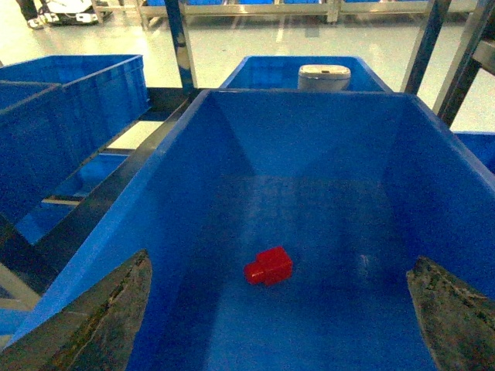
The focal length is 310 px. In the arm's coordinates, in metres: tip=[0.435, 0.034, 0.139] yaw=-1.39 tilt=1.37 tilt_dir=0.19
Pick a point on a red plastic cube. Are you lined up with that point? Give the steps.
Red plastic cube: pixel (269, 266)
Spot straight below the gripper: below the image
Gap right in the image ≈ -0.003 m
Gap up in the image ≈ 0.170 m
Image right, in the arm's axes = (cos(yaw), sin(yaw)) = (cos(-1.39), sin(-1.39)) = (0.180, -0.984)
Image up, in the arm's axes = (-sin(yaw), cos(yaw)) = (0.984, 0.180)
Move = gap right * image right + gap up * image up = -0.003 * (0.180, -0.984) + 0.170 * (0.984, 0.180) = (0.167, 0.034) m
Target = tip + move = (0.435, 0.034) + (0.167, 0.034) = (0.602, 0.068) m
Distance to move = sqrt(0.167^2 + 0.034^2) = 0.170 m
Lined up (within 0.02 m)? 0.170 >= 0.02, so no
